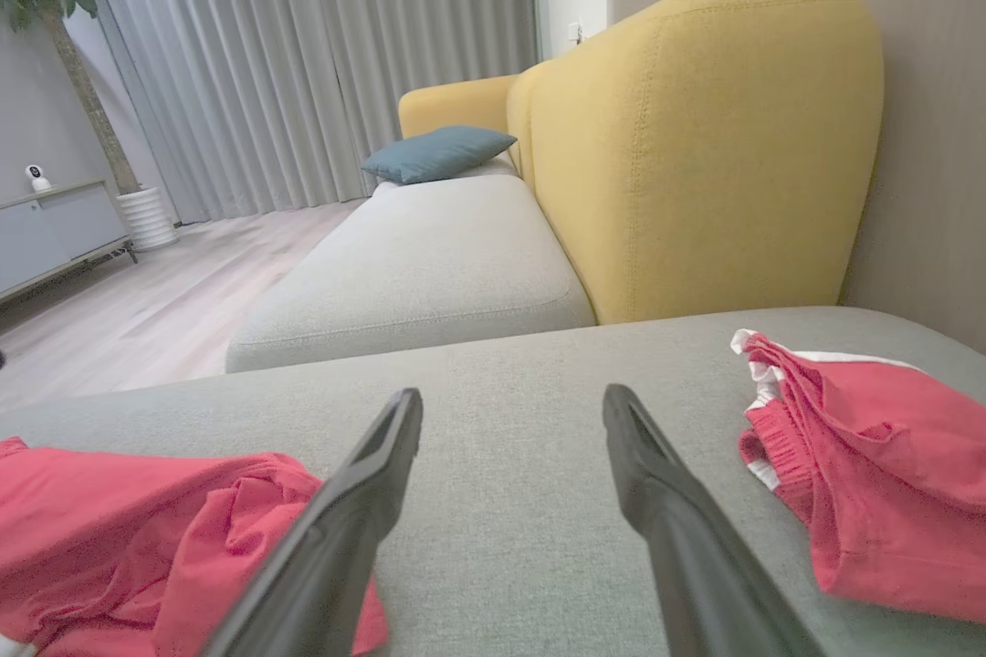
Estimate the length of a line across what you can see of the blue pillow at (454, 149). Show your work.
True size ≈ 51.8 cm
Edge pixels: (374, 174), (504, 134)
Size in the image = √((504 − 374)² + (174 − 134)²) = 136 px
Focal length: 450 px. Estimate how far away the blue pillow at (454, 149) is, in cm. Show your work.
Depth = focal length × true size ÷ size in the image = 450 × 51.8 ÷ 136 = 171.4 cm
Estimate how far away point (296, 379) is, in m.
0.448
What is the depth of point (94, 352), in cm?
155.9
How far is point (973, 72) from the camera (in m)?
0.393
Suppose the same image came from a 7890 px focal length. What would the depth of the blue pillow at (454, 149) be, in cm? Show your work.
Depth = focal length × true size ÷ size in the image = 7890 × 51.8 ÷ 136 = 3005.2 cm
